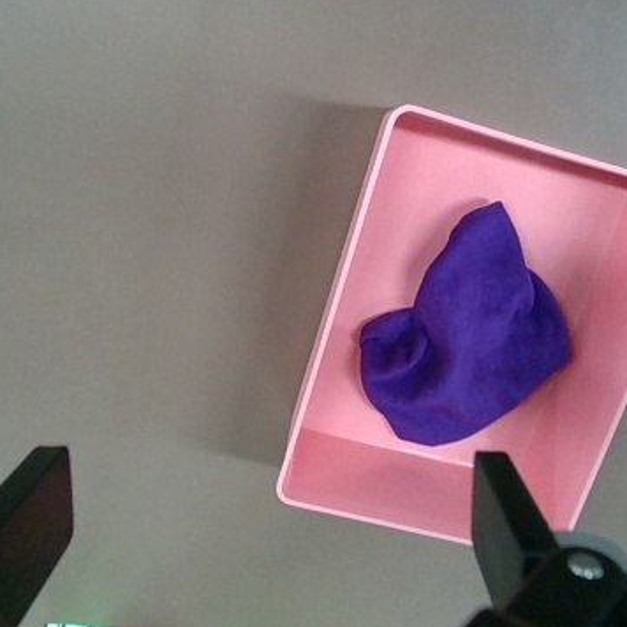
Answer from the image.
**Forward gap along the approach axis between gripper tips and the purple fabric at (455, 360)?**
The purple fabric at (455, 360): 40.5 centimeters.

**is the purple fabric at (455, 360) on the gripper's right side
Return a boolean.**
True

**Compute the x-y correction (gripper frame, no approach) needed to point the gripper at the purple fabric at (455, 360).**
You'd move 12.5 centimeters right and 10.9 centimeters down.

